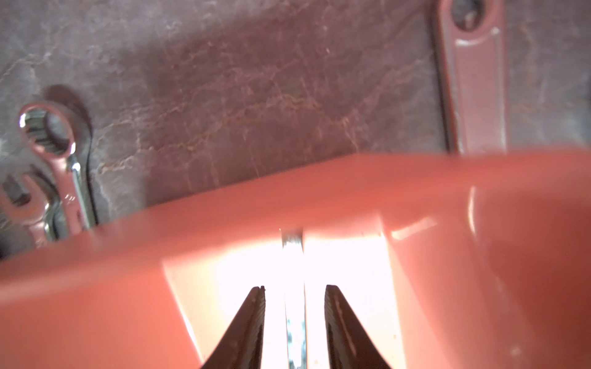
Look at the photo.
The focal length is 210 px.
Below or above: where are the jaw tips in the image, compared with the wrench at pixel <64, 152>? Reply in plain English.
In the image, the jaw tips are below the wrench at pixel <64, 152>.
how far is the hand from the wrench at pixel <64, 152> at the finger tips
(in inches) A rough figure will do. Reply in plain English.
Looks like 6 in.
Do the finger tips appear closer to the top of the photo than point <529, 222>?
No.
